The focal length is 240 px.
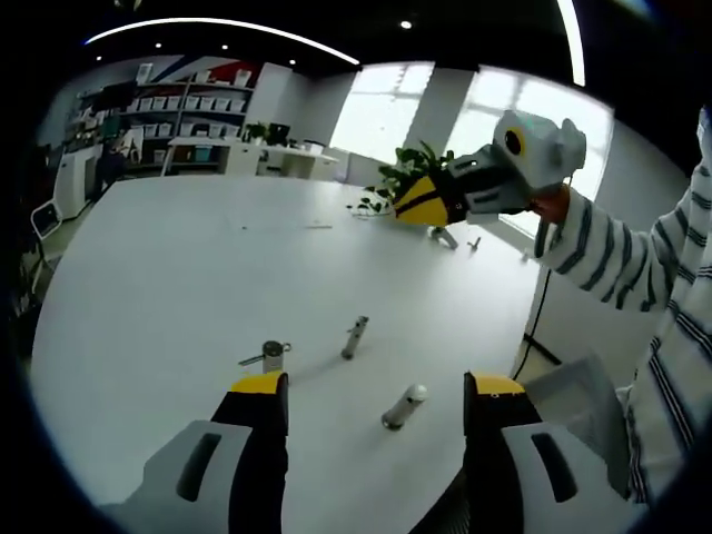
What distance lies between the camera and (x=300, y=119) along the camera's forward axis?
15.142 ft

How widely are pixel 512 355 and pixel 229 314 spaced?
0.499 metres

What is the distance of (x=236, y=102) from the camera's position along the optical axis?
3.341 m

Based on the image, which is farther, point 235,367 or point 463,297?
point 463,297

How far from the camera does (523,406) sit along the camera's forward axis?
6.7 centimetres

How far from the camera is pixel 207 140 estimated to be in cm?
209.8

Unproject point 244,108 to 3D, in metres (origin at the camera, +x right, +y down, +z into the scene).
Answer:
(-2.706, -3.459, 3.559)

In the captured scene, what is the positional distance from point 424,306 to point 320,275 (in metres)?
0.207

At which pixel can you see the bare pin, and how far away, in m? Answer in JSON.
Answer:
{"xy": [404, 407], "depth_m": 0.192}

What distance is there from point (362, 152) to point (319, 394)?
3864 millimetres

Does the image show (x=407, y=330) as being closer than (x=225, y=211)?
Yes

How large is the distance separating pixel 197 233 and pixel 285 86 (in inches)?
224.57

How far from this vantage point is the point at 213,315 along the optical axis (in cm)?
25.2

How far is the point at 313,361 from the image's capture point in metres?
0.259

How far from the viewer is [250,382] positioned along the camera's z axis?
87 millimetres

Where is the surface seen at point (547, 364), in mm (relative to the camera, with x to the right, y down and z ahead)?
(1674, 886, 1631)

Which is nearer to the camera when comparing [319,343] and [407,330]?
[319,343]

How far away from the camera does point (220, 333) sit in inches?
9.31
